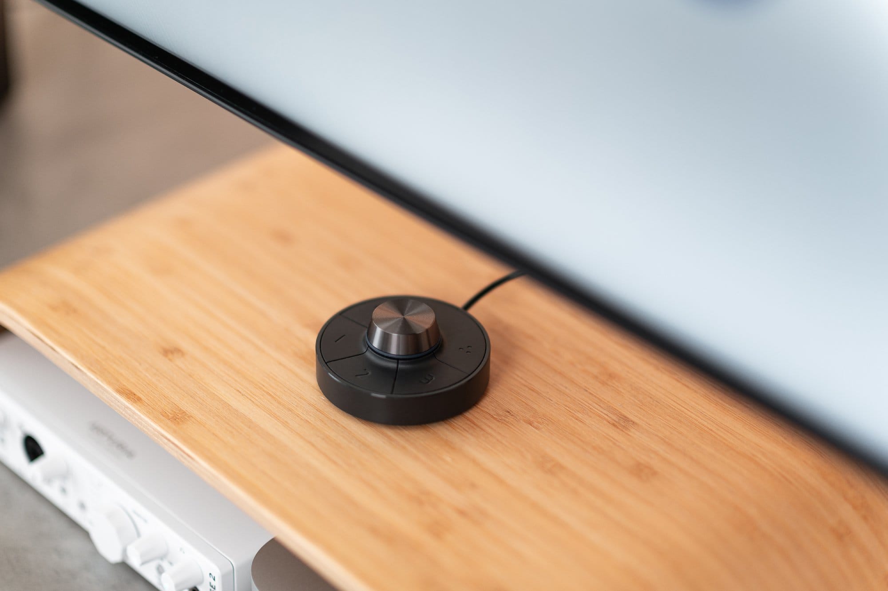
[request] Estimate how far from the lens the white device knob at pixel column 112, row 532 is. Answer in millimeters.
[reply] 628
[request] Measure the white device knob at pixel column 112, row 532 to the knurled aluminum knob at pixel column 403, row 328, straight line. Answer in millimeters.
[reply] 169
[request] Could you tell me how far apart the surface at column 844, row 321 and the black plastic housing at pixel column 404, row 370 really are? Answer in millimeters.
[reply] 190
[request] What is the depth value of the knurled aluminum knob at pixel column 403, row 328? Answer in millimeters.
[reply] 603
